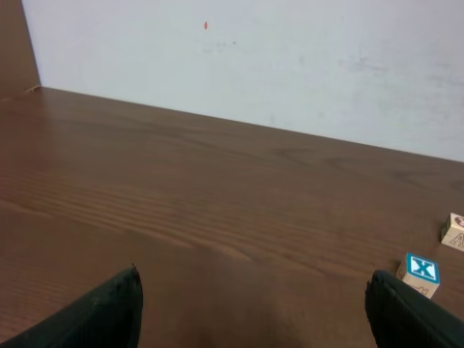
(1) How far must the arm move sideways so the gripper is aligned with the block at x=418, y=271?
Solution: About 15.4 cm right.
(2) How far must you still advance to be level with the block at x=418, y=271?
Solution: It's 15.4 cm.
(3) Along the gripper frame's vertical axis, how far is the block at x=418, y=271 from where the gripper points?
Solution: Move 13.9 cm down.
